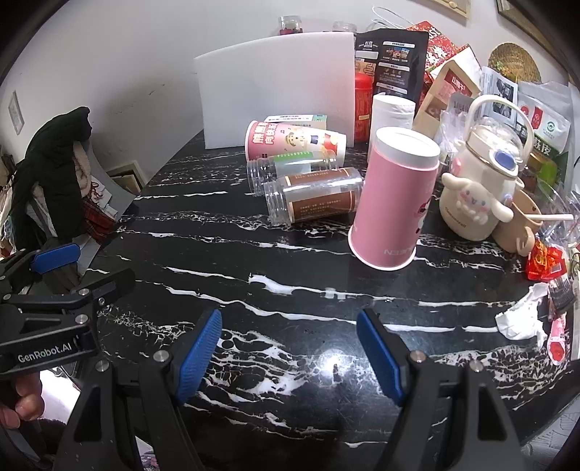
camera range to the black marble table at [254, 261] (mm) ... 263
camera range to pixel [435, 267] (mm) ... 229
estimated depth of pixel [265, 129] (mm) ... 331
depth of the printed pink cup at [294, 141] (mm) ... 328
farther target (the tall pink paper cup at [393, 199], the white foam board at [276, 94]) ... white foam board
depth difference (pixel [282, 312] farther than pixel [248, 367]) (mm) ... 33
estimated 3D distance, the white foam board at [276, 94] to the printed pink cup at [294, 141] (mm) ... 151
